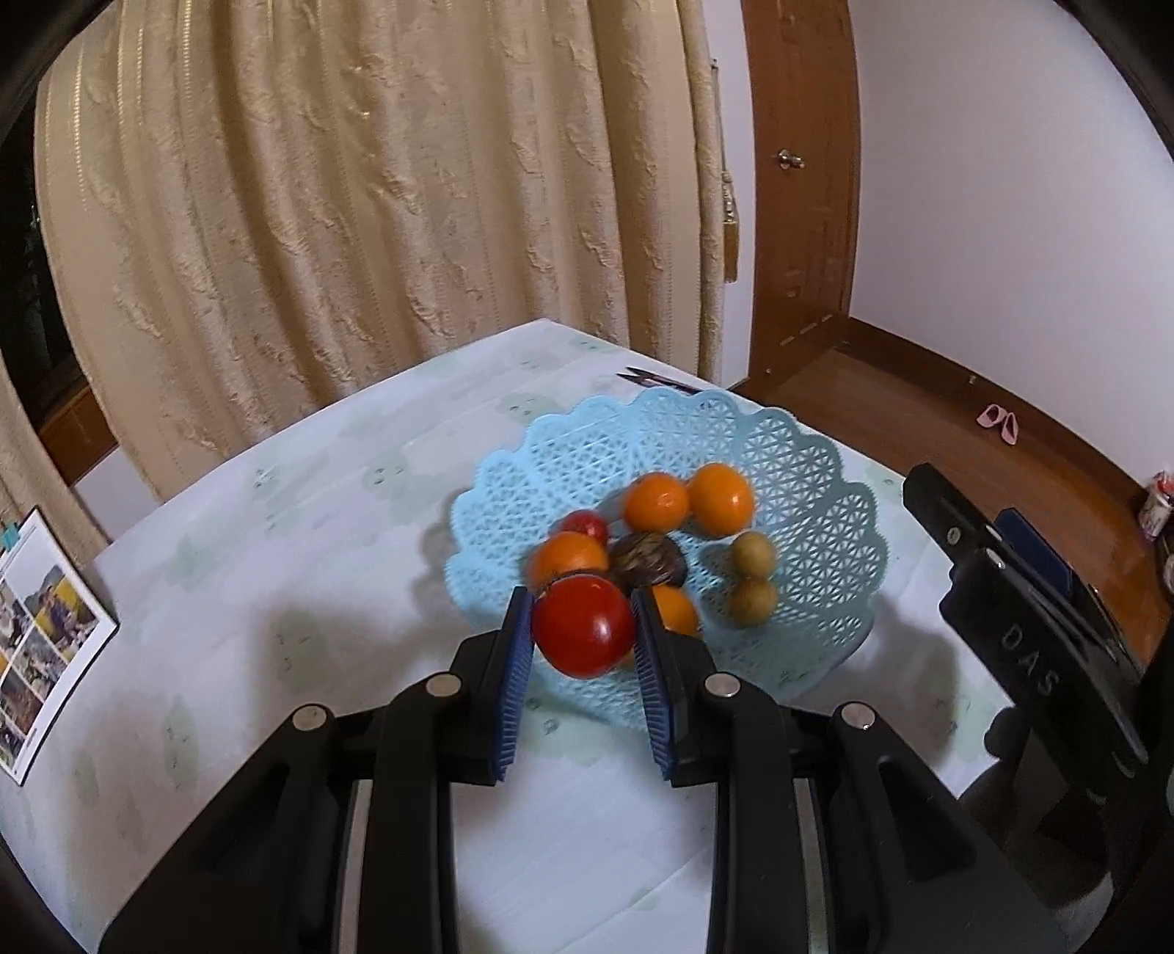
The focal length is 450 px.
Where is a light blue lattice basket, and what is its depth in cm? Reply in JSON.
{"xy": [580, 459], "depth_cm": 28.7}
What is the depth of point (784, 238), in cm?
130.9
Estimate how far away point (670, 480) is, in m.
0.25
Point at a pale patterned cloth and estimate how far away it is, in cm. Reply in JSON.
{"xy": [287, 203], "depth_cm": 37.8}
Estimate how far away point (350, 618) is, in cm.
24.2
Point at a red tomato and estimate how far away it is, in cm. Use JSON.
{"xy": [585, 627], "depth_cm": 10.8}
